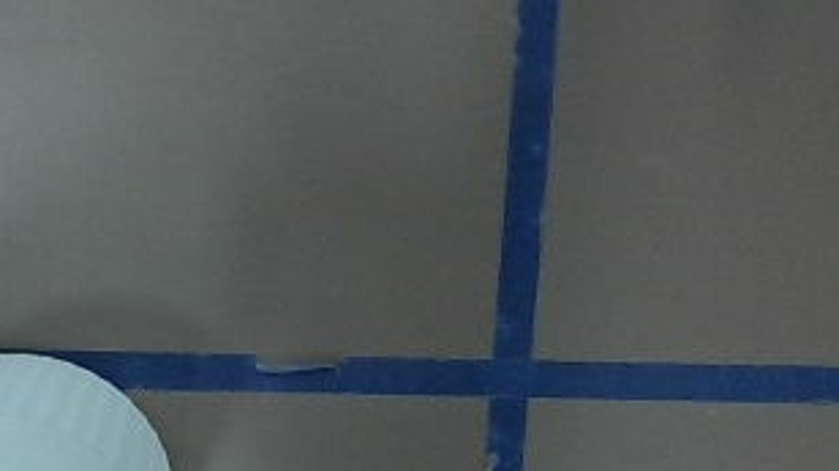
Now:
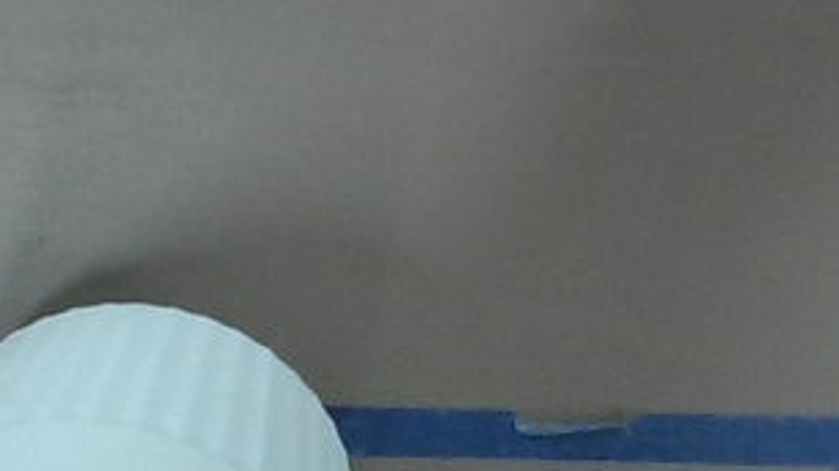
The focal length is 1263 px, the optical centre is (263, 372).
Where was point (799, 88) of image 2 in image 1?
[447, 119]
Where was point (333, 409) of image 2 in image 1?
[120, 354]
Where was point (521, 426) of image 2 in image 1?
[260, 366]
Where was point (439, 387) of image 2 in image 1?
[199, 337]
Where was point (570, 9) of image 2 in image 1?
[283, 60]
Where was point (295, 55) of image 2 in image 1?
[85, 89]
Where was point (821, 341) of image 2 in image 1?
[473, 303]
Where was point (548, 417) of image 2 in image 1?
[280, 360]
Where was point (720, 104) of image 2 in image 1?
[392, 130]
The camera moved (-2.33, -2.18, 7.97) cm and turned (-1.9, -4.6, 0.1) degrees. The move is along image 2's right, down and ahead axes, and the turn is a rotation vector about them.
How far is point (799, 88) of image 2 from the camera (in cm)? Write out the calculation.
Same point in image 1: (447, 119)
Lens distortion: small
Without the rotation = (447, 119) rotated by (1.9, 4.6, -0.1) degrees = (553, 70)
Parallax in x = 553 - 799 = -246 px
Pixels from centre = 553 - 263 = 290 px
Depth = (focal length × move right - pixels from centre × move ahead) / parallax = (1263 × (-2.33) - 290 × 7.97) / (-246) = (-2942.79 - 2311.3) / (-246) = -5254.09 / (-246) = 21.4 cm
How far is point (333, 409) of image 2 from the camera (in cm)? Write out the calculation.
Same point in image 1: (120, 354)
Lens distortion: small
Without the rotation = (120, 354) rotated by (1.9, 4.6, -0.1) degrees = (222, 312)
Parallax in x = 222 - 333 = -111 px
Pixels from centre = 222 - 263 = -41 px
Depth = (focal length × move right - pixels from centre × move ahead) / parallax = (1263 × (-2.33) - (-41) × 7.97) / (-111) = (-2942.79 - (-326.77)) / (-111) = -2616.02 / (-111) = 23.6 cm
